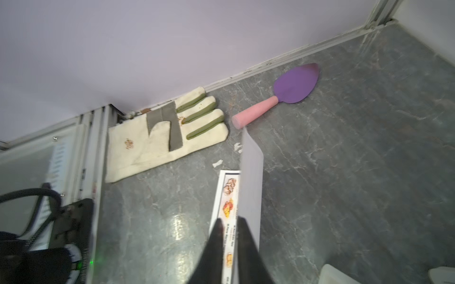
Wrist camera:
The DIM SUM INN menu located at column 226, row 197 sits 17.2 centimetres from the gripper's fingertips.
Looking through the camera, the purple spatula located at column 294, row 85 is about 32.8 centimetres away.
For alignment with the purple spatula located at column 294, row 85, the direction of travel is right.
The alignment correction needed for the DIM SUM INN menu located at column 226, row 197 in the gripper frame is 0.5 centimetres left and 11.1 centimetres down.
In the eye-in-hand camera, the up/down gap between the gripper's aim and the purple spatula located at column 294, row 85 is 3.2 centimetres up.
